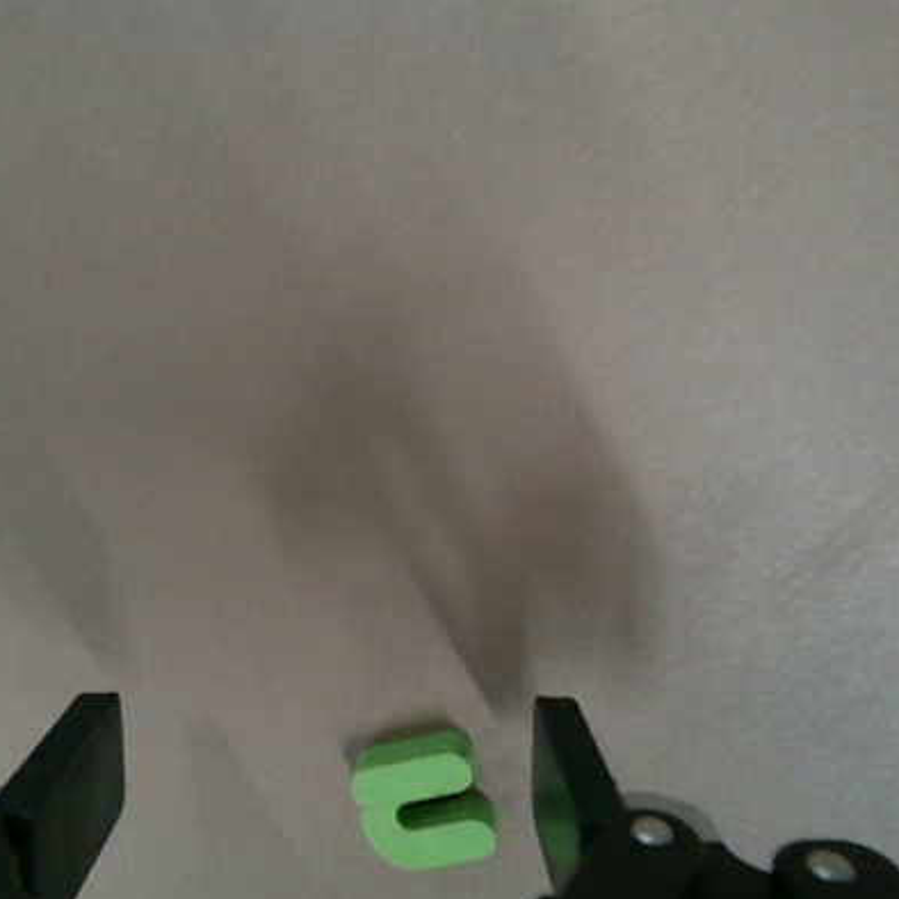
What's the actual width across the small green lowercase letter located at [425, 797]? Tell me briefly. 0.023 m or so.
